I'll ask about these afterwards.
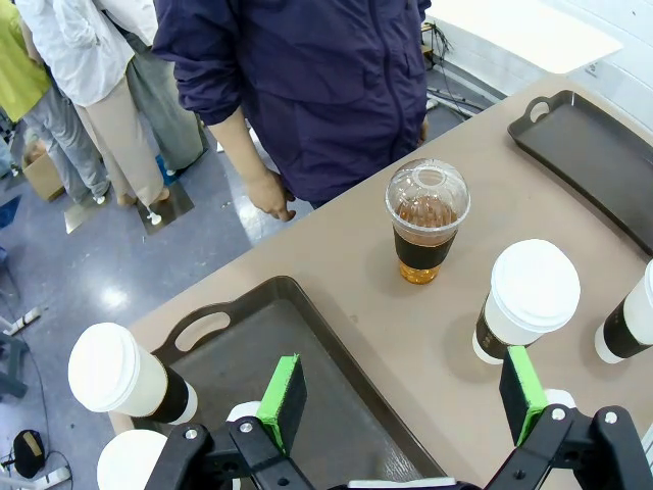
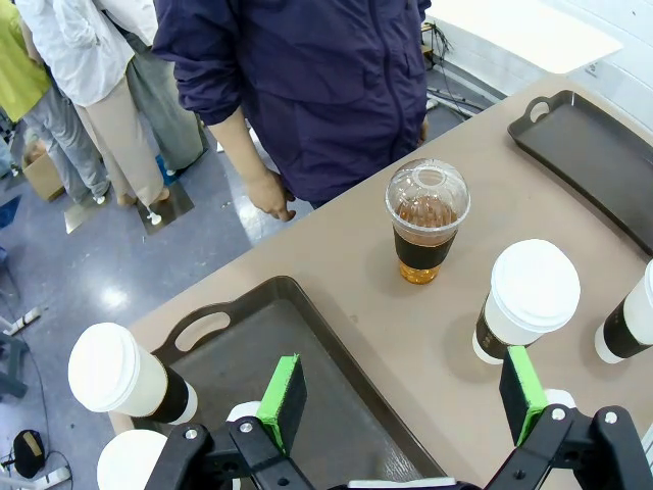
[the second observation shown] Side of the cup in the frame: right.
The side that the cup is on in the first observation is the right.
